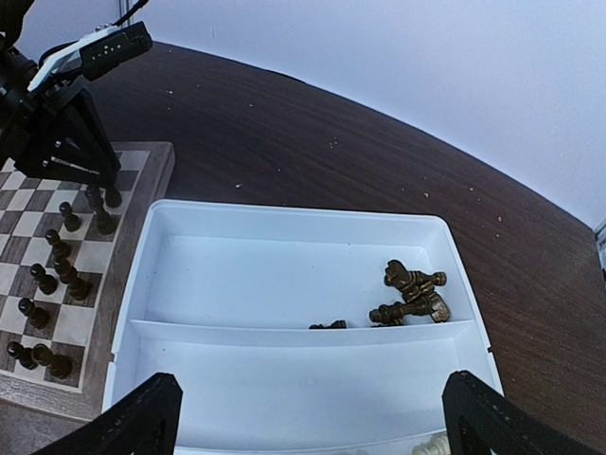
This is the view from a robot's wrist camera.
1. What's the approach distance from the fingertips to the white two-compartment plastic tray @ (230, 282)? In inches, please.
To be level with the white two-compartment plastic tray @ (230, 282), the gripper must still advance 6in.
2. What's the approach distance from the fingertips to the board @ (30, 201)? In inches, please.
To be level with the board @ (30, 201), the gripper must still advance 7in.
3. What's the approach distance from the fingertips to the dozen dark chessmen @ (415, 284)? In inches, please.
To be level with the dozen dark chessmen @ (415, 284), the gripper must still advance 6in.
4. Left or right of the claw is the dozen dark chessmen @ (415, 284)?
To grasp the dozen dark chessmen @ (415, 284), the jaws have to slide right.
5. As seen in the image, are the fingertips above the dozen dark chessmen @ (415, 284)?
No.
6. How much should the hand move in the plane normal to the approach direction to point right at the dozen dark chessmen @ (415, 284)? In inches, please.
The alignment correction needed for the dozen dark chessmen @ (415, 284) in the gripper frame is 3in right and 3in down.
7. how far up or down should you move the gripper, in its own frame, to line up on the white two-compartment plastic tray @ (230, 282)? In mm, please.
In gripper coordinates, the vertical correction needed to align with the white two-compartment plastic tray @ (230, 282) is 60mm down.
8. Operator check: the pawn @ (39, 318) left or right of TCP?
The lateral correction needed for the pawn @ (39, 318) is to the left.
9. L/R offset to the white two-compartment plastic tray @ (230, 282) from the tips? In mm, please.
Laterally, the white two-compartment plastic tray @ (230, 282) lies away from the gripper tips by 67mm left.
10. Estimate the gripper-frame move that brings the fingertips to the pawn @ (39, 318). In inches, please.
In the gripper's own frame, the offset from the fingertips to the pawn @ (39, 318) is 8in left, 2in down and 3in forward.
